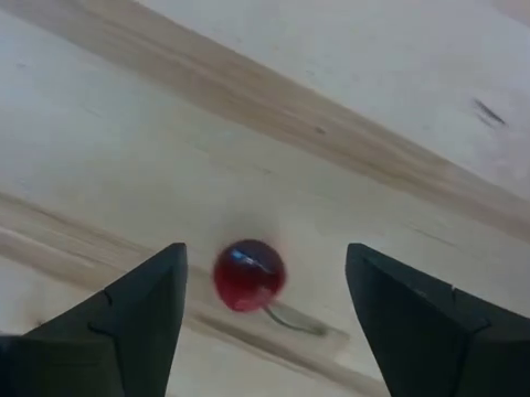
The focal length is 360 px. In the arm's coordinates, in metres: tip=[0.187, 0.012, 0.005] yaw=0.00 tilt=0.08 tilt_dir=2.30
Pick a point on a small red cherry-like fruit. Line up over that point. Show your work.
Small red cherry-like fruit: at (248, 275)
Going straight down, the gripper lands at: (276, 247)
Offset right in the picture ≈ -0.009 m
Offset up in the picture ≈ -0.007 m
Picture right, in the arm's axes = (cos(yaw), sin(yaw)) = (cos(0.00), sin(0.00)) = (1.000, 0.000)
Picture up, in the arm's axes = (-sin(yaw), cos(yaw)) = (0.000, 1.000)
Move = offset right * picture right + offset up * picture up = -0.009 * (1.000, 0.000) + (-0.007) * (0.000, 1.000) = (-0.009, -0.007) m
New position = tip + move = (0.187, 0.012) + (-0.009, -0.007) = (0.178, 0.005) m
Length of the move = sqrt((-0.009)^2 + (-0.007)^2) = 0.011 m
Lined up already (within 0.02 m)? 0.011 < 0.02, so yes
